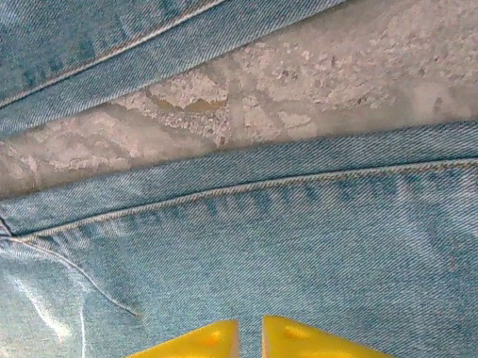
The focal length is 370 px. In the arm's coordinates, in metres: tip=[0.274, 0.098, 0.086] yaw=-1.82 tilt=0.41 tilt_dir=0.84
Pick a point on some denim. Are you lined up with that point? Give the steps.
Denim: at (399, 240)
Going straight down, the gripper lands at: (310, 237)
Error right in the picture ≈ 0.035 m
Error up in the picture ≈ 0.003 m
Picture right, in the arm's axes = (cos(yaw), sin(yaw)) = (cos(-1.82), sin(-1.82)) = (-0.247, -0.969)
Picture up, in the arm's axes = (-sin(yaw), cos(yaw)) = (0.969, -0.247)
Move = error right · picture right + error up · picture up = 0.035 · (-0.247, -0.969) + 0.003 · (0.969, -0.247) = (-0.006, -0.035) m
New position = tip + move = (0.274, 0.098) + (-0.006, -0.035) = (0.268, 0.063) m
Distance to move = √((-0.006)² + (-0.035)²) = 0.036 m
Lined up (within 0.02 m)? 0.036 ≥ 0.02, so no
